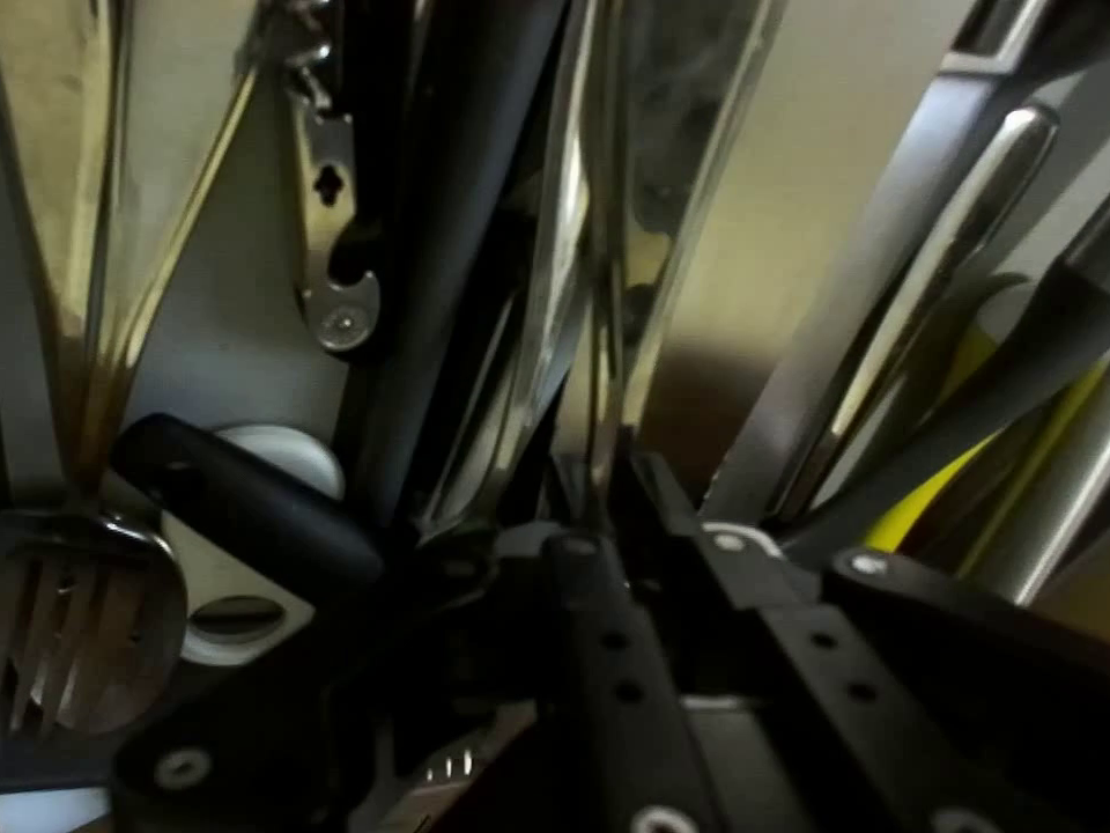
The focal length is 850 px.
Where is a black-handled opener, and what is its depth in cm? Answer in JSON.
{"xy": [257, 515], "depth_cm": 20.2}
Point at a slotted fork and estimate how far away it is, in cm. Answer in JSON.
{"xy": [76, 625], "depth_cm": 23.3}
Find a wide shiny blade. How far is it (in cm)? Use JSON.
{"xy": [763, 220], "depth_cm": 18.0}
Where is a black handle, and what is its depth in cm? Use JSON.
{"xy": [441, 266], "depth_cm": 18.5}
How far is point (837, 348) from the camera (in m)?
0.221
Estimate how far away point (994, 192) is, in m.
0.206
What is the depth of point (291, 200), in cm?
17.1
